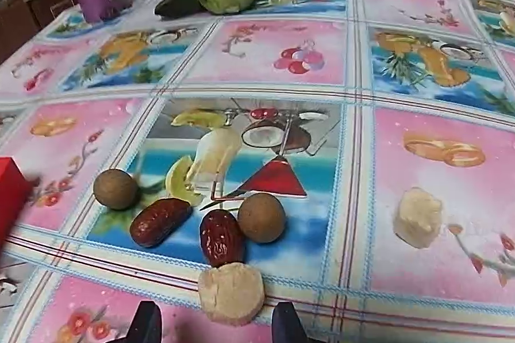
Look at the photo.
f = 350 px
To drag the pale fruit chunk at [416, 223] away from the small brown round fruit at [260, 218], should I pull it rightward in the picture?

yes

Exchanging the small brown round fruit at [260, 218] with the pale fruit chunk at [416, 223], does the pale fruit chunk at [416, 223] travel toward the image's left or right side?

left

